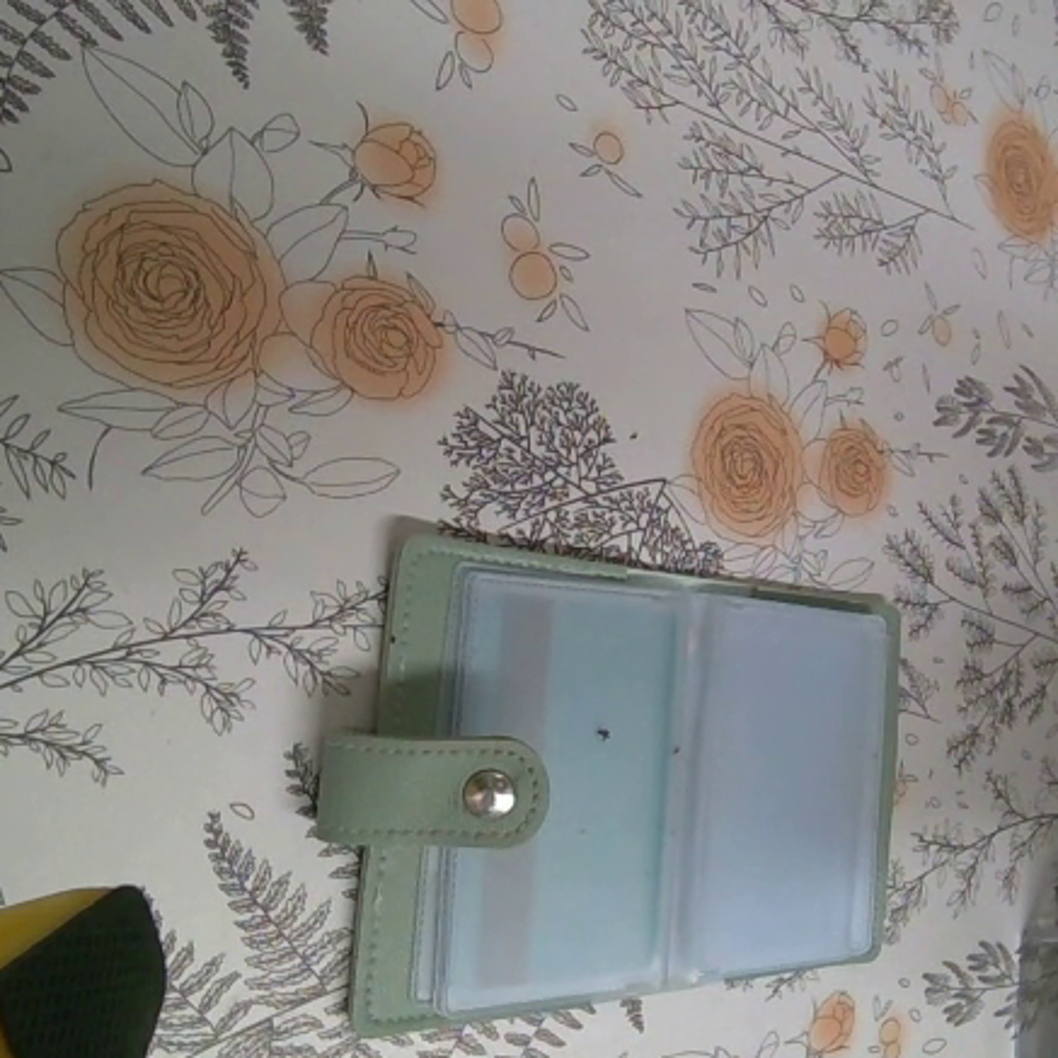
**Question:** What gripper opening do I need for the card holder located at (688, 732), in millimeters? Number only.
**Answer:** 100

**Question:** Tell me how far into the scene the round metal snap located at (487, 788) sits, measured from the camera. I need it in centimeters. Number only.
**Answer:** 18.5

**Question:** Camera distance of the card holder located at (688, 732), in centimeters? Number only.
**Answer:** 23.4

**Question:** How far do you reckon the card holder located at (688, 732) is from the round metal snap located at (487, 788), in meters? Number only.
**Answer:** 0.066

